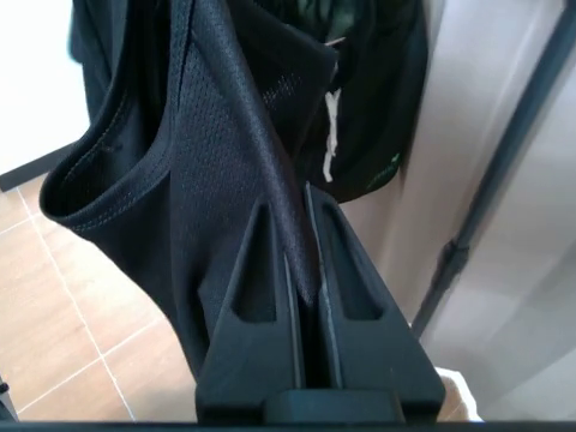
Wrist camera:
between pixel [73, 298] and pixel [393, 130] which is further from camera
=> pixel [73, 298]
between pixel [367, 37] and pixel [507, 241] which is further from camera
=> pixel [507, 241]
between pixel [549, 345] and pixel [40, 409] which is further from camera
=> pixel [40, 409]
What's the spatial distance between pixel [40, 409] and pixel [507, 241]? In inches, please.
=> around 54.0 inches
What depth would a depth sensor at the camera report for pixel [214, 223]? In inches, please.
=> around 5.5 inches
